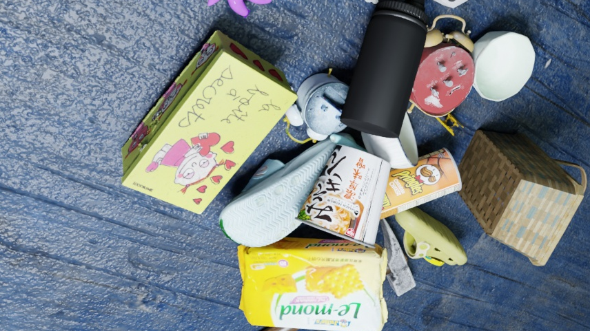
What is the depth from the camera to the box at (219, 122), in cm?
82.5
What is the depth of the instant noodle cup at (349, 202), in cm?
91.9
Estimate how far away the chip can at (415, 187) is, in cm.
102.4
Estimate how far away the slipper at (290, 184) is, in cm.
95.4
